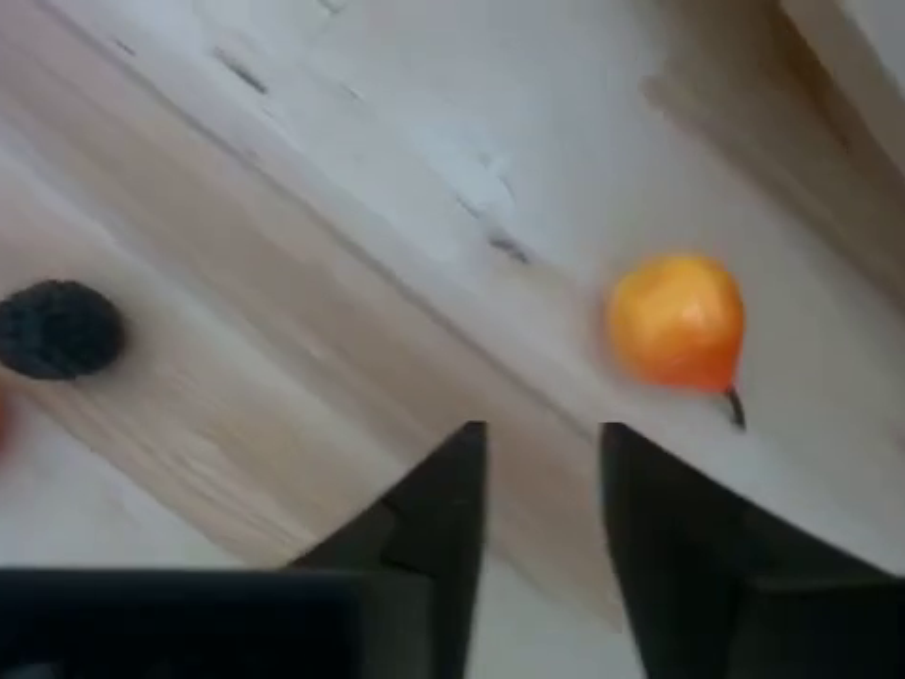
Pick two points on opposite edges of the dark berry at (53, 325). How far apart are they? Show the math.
Actual size ≈ 2.2 cm
Edges: (53, 280), (53, 380)
Size in the image = 380 - 280 = 100 px
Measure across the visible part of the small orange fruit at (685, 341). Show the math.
Actual size ≈ 2.9 cm
Edges: (608, 341), (741, 341)
Size in the image = 741 - 608 = 133 px
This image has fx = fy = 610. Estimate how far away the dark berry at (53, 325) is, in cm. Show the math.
Distance from the camera = focal length · actual size / size in the image = 610 · 2.2 / 100 = 13.4 cm
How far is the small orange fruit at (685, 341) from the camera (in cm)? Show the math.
Distance from the camera = focal length · actual size / size in the image = 610 · 2.9 / 133 = 13.3 cm
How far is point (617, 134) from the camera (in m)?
0.156
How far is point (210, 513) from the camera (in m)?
0.150
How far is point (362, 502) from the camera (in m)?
0.152
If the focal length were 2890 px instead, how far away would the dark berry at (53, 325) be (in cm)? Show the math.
Distance from the camera = focal length · actual size / size in the image = 2890 · 2.2 / 100 = 63.6 cm
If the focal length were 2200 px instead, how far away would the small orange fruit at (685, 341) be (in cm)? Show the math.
Distance from the camera = focal length · actual size / size in the image = 2200 · 2.9 / 133 = 48.0 cm
